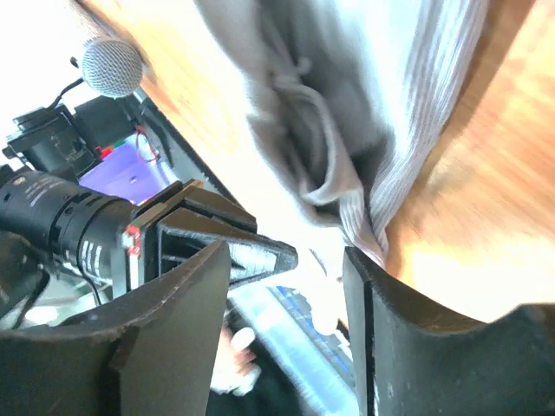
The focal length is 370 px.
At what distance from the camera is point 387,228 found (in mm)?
153

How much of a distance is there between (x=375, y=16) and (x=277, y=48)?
37 mm

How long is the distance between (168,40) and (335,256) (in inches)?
7.07

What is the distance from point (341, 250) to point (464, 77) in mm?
100

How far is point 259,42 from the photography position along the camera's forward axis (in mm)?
107

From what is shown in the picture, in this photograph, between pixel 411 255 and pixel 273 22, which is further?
pixel 411 255

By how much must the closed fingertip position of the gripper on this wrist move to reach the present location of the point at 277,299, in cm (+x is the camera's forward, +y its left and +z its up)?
(30.0, 0.3, -9.3)

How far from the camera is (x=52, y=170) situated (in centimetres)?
44.4

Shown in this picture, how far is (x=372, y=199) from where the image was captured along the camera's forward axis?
12.7cm

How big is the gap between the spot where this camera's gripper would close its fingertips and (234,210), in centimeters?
8.8

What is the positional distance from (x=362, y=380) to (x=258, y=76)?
0.293ft

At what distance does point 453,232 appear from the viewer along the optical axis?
0.394 ft

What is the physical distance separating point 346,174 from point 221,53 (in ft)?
0.167

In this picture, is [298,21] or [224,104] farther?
[224,104]

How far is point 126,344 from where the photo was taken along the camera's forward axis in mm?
67

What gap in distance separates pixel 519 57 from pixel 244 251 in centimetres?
16.7

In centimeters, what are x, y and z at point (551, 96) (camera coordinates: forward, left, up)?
(7.1, -5.5, 2.2)

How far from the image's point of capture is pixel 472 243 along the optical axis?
0.115 m

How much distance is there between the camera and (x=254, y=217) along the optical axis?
0.745ft

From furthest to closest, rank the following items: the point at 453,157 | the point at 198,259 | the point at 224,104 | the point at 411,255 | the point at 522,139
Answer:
1. the point at 224,104
2. the point at 411,255
3. the point at 198,259
4. the point at 453,157
5. the point at 522,139

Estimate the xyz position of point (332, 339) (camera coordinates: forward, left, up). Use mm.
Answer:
(345, -52, -123)

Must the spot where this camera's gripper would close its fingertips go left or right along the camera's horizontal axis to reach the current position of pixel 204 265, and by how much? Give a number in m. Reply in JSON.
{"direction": "left", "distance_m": 0.026}

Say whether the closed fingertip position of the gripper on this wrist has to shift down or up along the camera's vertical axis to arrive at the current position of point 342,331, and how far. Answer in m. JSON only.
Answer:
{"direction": "down", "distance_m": 0.088}

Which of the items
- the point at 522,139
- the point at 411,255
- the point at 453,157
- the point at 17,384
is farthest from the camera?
the point at 411,255

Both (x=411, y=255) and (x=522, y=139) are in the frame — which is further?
(x=411, y=255)

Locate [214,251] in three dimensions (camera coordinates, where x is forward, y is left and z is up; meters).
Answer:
(0.132, 0.022, -0.015)

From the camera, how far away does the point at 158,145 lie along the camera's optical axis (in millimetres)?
476
